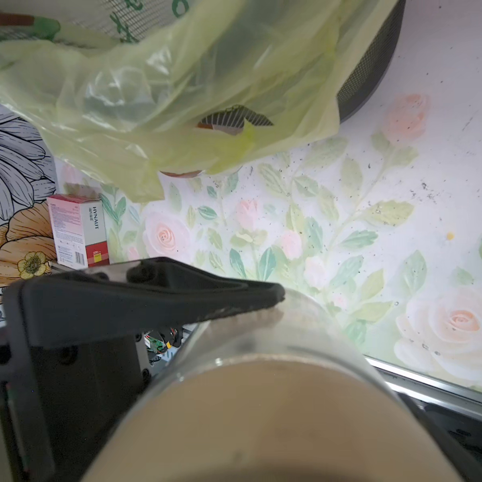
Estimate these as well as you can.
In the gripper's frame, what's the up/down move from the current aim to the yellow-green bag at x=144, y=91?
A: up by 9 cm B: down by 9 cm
A
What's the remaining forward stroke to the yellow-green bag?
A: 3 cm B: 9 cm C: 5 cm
A
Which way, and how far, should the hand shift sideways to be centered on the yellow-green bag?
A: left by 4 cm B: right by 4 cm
A
